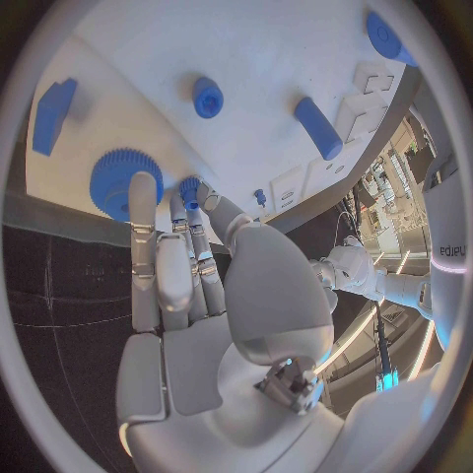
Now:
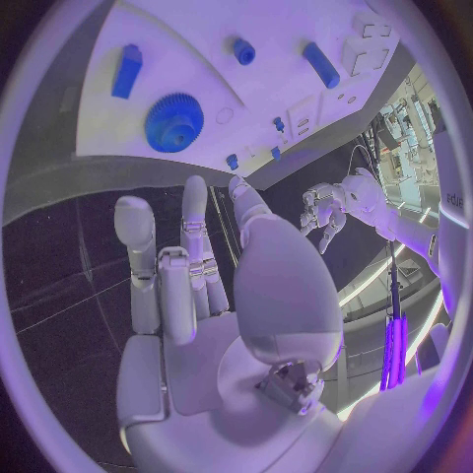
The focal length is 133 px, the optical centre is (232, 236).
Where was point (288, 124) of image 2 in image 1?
[270, 197]
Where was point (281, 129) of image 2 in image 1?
[262, 203]
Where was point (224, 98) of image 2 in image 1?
[189, 161]
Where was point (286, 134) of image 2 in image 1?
[268, 208]
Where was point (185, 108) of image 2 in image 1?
[132, 171]
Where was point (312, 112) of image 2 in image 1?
[298, 184]
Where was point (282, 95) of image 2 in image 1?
[264, 164]
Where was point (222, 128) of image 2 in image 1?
hidden
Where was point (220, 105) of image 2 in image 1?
[184, 171]
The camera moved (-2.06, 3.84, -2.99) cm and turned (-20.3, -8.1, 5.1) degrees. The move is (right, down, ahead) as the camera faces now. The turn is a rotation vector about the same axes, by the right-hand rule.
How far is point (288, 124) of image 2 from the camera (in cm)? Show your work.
Same point in image 1: (270, 197)
Lens distortion: too large to triangulate
Depth by eye ≈ 20.8 cm
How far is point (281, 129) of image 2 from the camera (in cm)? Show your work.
Same point in image 1: (262, 203)
Lens distortion: too large to triangulate
Depth by eye ≈ 18.7 cm
